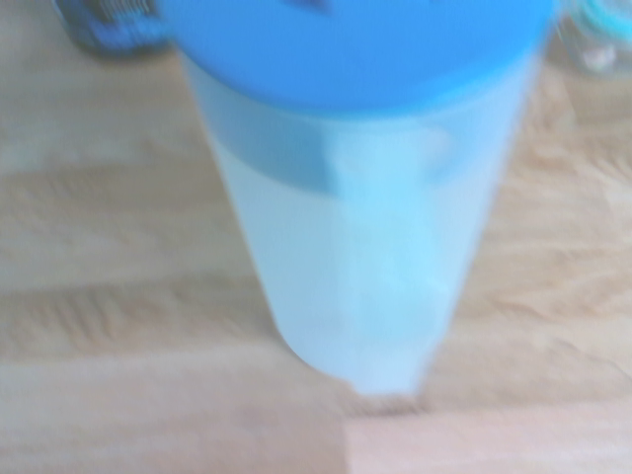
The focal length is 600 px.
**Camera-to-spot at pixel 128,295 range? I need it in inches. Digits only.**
15.7

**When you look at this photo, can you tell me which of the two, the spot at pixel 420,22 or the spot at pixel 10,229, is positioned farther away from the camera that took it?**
spot at pixel 10,229

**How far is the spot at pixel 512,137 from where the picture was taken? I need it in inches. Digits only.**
17.9

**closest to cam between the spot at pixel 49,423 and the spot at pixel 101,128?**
spot at pixel 49,423

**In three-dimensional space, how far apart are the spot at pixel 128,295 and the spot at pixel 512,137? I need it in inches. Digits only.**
11.8

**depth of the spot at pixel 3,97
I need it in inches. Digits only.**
19.4

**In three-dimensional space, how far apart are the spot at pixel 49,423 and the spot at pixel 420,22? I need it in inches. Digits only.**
12.5

